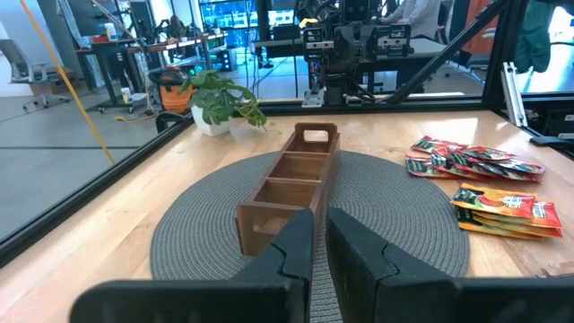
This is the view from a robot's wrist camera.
[INFO] the red sachet @ (487, 153) distance from viewpoint: 42.8 centimetres
[INFO] the red sachet @ (487, 153) left or right of hand: right
